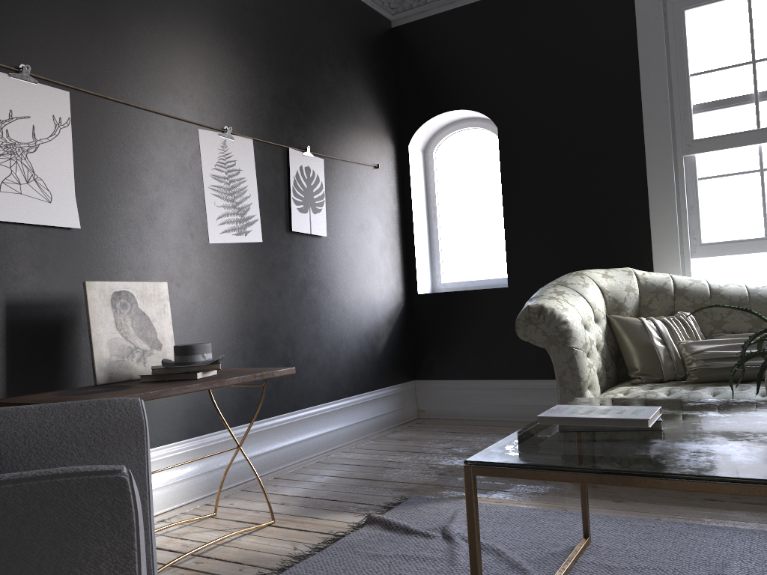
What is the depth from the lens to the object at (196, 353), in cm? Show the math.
Edge pixels: (162, 360), (223, 356)
Real size across the line of sight ≈ 27.1 cm
Size in the image = √((223 - 162)² + (360 - 356)²) = 61 px
Focal length ≈ 660 px
Depth = focal length × real size / size in the image = 660 × 27.1 / 61 = 293.2 cm
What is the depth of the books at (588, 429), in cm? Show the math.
Edge pixels: (558, 431), (662, 423)
Real size across the line of sight ≈ 31.0 cm
Size in the image = √((662 - 558)² + (431 - 423)²) = 104 px
Depth = focal length × real size / size in the image = 660 × 31.0 / 104 = 196.7 cm
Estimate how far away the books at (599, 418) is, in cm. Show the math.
Edge pixels: (537, 416), (659, 417)
Real size across the line of sight ≈ 35.4 cm
Size in the image = √((659 - 537)² + (417 - 416)²) = 122 px
Depth = focal length × real size / size in the image = 660 × 35.4 / 122 = 191.5 cm
